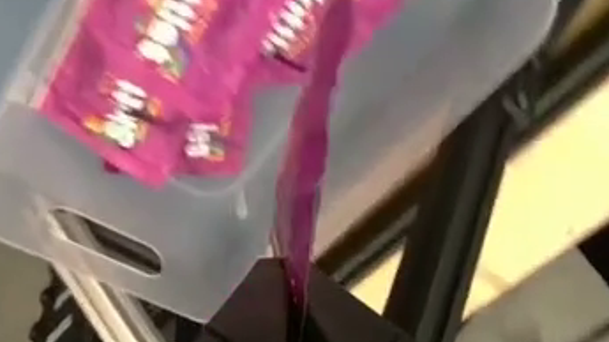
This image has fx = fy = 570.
[INFO] the surface at (120,16) distance from viewpoint: 22.7 cm.
[INFO] distance from camera to the surface at (237,300): 8.3 cm.
[INFO] which farther the surface at (585,298) or the surface at (69,171): The surface at (585,298).
[INFO] the surface at (196,305) z distance from camera: 26.0 cm.
[INFO] estimated 3D distance, the surface at (69,171) to the surface at (585,298): 143.3 cm.
[INFO] depth reading for the surface at (514,81): 23.0 cm.
[INFO] the surface at (212,80) camera depth: 24.4 cm.
[INFO] range the surface at (514,81) to the surface at (212,80): 12.0 cm.
